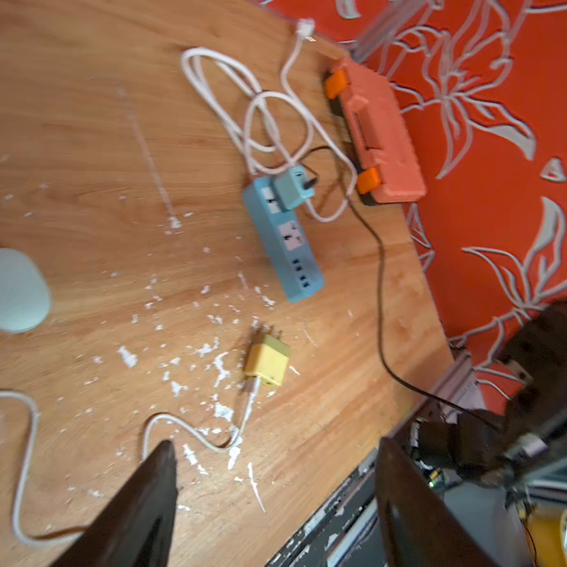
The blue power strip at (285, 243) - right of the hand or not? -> yep
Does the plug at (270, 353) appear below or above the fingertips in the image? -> above
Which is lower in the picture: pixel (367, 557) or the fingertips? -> pixel (367, 557)
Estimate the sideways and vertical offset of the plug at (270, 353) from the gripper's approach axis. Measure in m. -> 0.004 left, 0.147 down
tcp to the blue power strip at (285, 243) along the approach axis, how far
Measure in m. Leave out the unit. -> 0.321
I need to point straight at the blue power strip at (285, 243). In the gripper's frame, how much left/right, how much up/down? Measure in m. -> 0.016 right, 0.064 down
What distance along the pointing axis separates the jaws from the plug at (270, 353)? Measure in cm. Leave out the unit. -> 21.8
